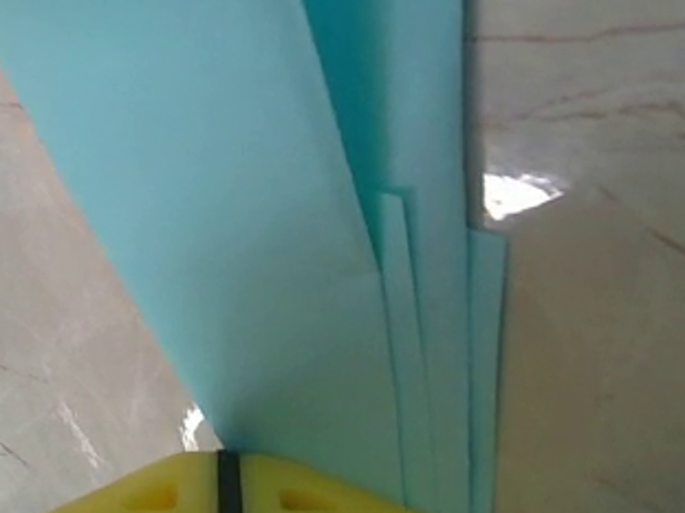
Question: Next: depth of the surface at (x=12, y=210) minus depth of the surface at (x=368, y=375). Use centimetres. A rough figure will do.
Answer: 3 centimetres

